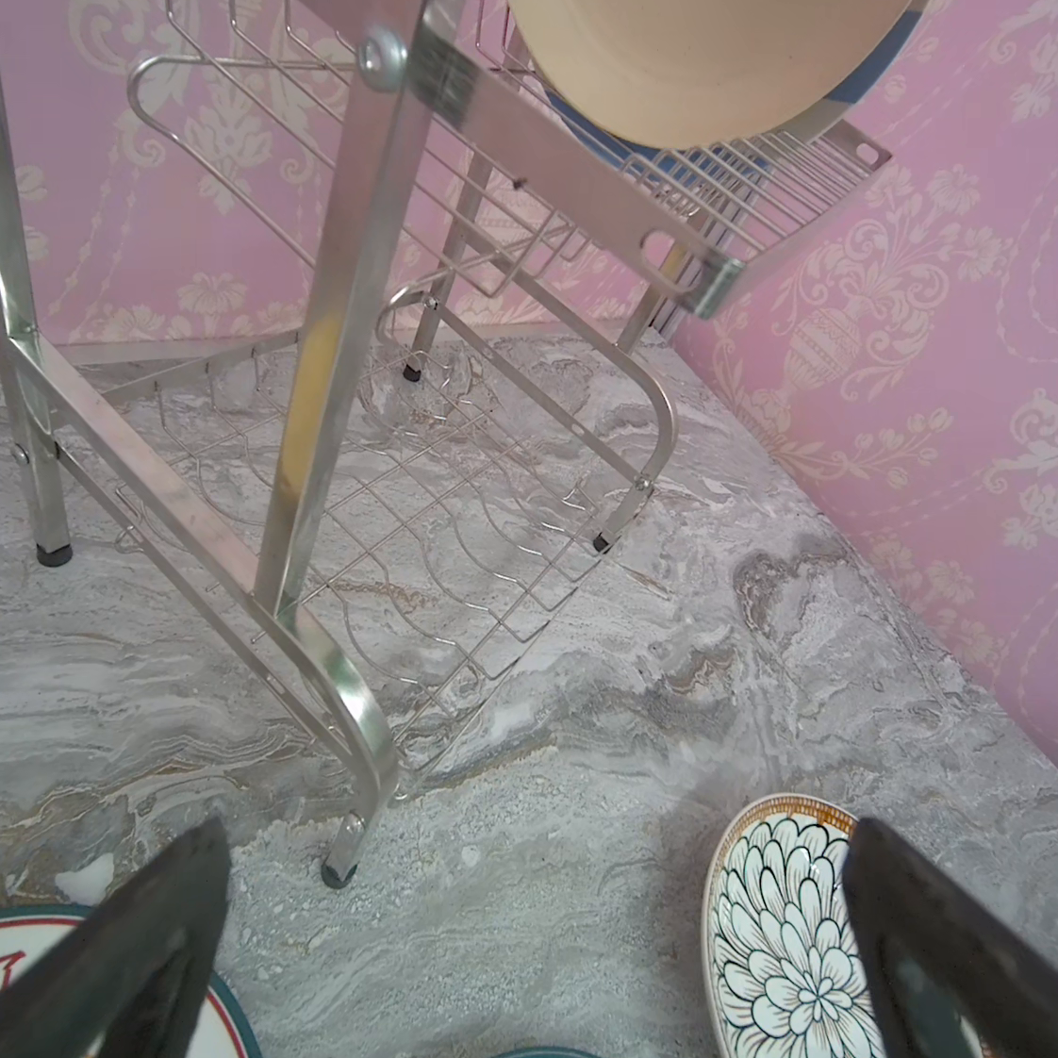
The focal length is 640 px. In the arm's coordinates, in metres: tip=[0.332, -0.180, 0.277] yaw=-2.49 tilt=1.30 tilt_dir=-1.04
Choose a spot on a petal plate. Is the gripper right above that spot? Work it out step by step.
Petal plate: at (785, 937)
Going straight down, the gripper lands: below the picture
Gap right in the picture ≈ 0.284 m
Gap up in the picture ≈ 0.071 m
Picture right, in the arm's axes = (cos(yaw), sin(yaw)) = (cos(-2.49), sin(-2.49)) = (-0.795, -0.606)
Picture up, in the arm's axes = (-sin(yaw), cos(yaw)) = (0.606, -0.795)
Move = gap right * picture right + gap up * picture up = 0.284 * (-0.795, -0.606) + 0.071 * (0.606, -0.795) = (-0.183, -0.229) m
Goal = tip + move = (0.332, -0.180) + (-0.183, -0.229) = (0.149, -0.409) m
Length of the move = sqrt((-0.183)^2 + (-0.229)^2) = 0.293 m
Lined up (within 0.02 m)? 0.293 >= 0.02, so no
